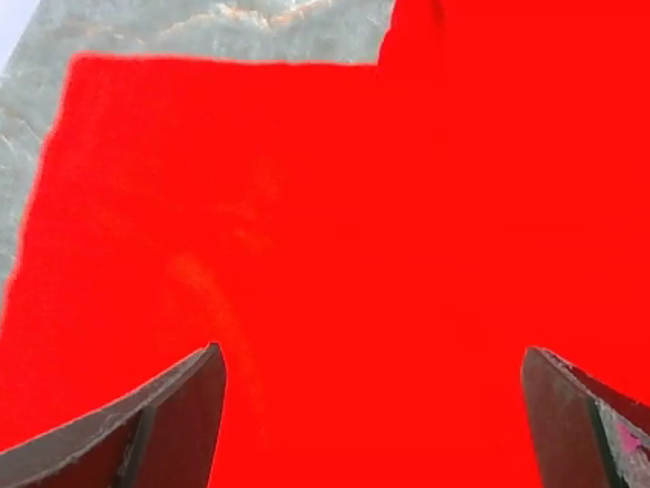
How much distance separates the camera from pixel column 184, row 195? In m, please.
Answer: ~0.410 m
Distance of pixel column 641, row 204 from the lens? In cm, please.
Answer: ~24.6 cm
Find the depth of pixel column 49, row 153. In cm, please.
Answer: ~51.4 cm
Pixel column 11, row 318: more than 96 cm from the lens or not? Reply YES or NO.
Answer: NO
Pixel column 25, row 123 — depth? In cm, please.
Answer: ~54.9 cm
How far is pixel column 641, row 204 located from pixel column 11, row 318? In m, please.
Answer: ~0.453 m
